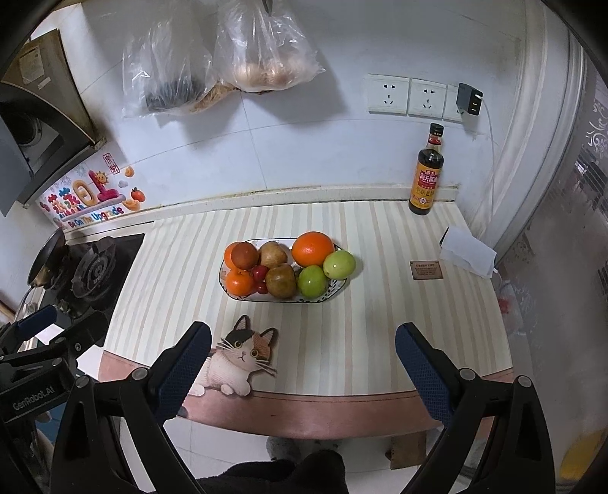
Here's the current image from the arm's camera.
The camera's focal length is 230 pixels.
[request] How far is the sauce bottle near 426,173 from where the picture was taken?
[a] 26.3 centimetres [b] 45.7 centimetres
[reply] b
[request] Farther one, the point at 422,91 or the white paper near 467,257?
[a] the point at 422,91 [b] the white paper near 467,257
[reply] b
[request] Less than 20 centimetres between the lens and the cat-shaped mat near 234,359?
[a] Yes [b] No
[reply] b
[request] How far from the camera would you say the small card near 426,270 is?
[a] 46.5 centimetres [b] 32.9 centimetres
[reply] a
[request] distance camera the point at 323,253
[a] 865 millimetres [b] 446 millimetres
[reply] b
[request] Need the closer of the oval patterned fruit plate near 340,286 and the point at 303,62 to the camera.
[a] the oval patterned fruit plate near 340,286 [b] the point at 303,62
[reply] b
